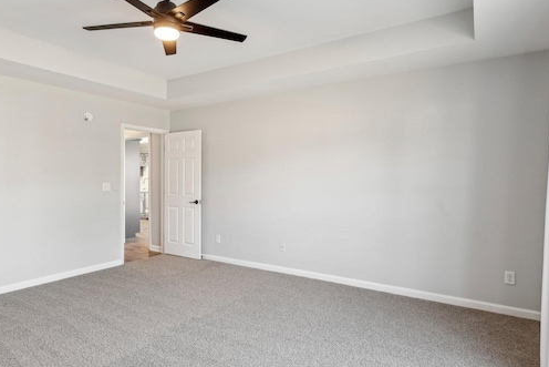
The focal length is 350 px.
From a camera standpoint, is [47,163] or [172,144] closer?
[47,163]

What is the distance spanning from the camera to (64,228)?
4.35m

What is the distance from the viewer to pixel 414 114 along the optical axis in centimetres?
387

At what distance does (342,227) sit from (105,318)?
2.75m

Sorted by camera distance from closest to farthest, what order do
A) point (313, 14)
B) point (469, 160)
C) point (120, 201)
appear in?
point (313, 14), point (469, 160), point (120, 201)

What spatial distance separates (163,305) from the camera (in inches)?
137

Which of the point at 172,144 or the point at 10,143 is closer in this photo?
the point at 10,143

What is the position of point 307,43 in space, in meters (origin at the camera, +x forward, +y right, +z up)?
(3.69, 0.34, 1.48)

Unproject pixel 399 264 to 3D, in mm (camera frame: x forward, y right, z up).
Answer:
(3997, 1376, -897)

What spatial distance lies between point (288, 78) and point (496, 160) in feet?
7.42

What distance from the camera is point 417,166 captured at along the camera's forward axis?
12.7 feet

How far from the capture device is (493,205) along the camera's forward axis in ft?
11.6

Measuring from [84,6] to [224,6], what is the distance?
1141 millimetres

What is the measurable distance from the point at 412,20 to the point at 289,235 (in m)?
2.83

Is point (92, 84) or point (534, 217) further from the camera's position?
point (92, 84)

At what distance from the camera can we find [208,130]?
5.36 metres

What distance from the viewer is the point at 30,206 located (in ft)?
13.1

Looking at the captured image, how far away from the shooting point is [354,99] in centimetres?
419

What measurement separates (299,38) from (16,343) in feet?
12.0

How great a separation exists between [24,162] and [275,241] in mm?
3262

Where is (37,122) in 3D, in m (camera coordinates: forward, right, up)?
(4.02, -2.88, 0.74)

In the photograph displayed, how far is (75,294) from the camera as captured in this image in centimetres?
373

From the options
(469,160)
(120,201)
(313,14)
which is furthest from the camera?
(120,201)
